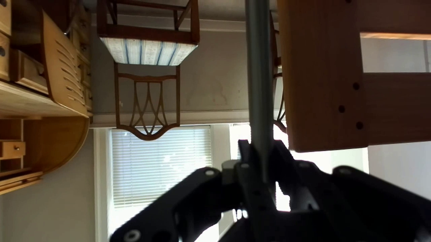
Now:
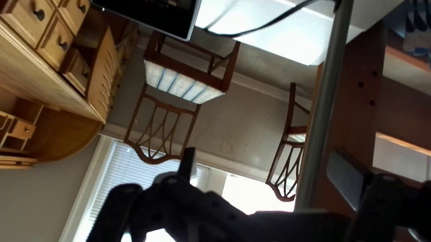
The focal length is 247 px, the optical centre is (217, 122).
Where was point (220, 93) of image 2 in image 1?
[193, 47]
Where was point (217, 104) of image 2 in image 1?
[196, 59]
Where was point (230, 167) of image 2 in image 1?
[229, 117]
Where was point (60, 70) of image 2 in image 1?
[12, 79]
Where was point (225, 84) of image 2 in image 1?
[195, 36]
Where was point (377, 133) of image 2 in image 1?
[361, 34]
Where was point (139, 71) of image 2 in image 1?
[103, 52]
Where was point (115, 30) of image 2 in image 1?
[60, 15]
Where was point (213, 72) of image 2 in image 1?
[181, 26]
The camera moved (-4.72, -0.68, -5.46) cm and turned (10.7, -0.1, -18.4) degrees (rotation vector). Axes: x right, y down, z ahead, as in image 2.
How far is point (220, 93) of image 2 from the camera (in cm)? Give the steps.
Match in image 1: (193, 47)
Lens distortion: small
With the camera's turn undone = (193, 47) rotated by (-10.7, 0.1, 18.4) degrees = (211, 91)
Disparity in x = 211 − 220 = -9 px, too small to triangulate
Depth ≈ 135.9 cm
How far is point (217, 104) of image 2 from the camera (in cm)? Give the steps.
Match in image 1: (196, 59)
Lens distortion: small
With the camera's turn undone = (196, 59) rotated by (-10.7, 0.1, 18.4) degrees = (210, 102)
Disparity in x = 210 − 217 = -7 px, too small to triangulate
Depth ≈ 183.4 cm
